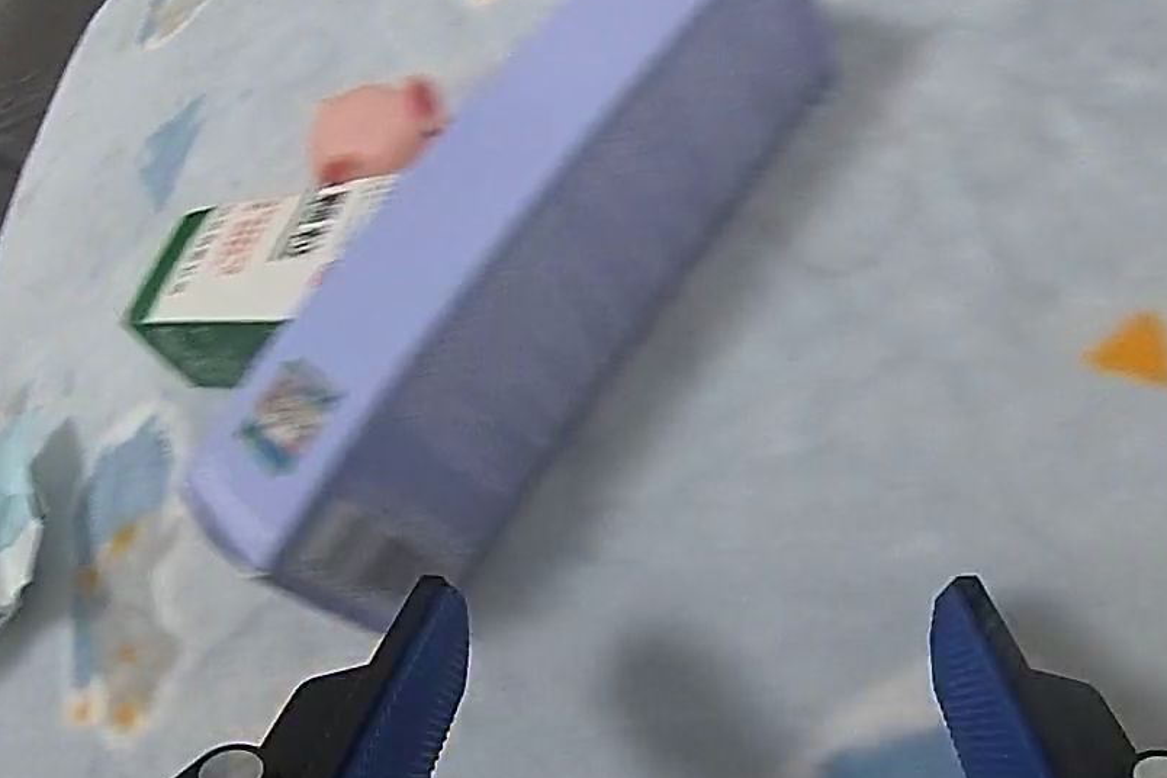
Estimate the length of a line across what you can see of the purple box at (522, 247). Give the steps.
Real size ≈ 5.3 cm
Endpoints: (411, 166), (642, 336)
Size in the image = √((642 − 411)² + (336 − 166)²) = 287 px
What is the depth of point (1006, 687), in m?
0.090
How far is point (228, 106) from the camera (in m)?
0.270
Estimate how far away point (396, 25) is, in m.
0.257
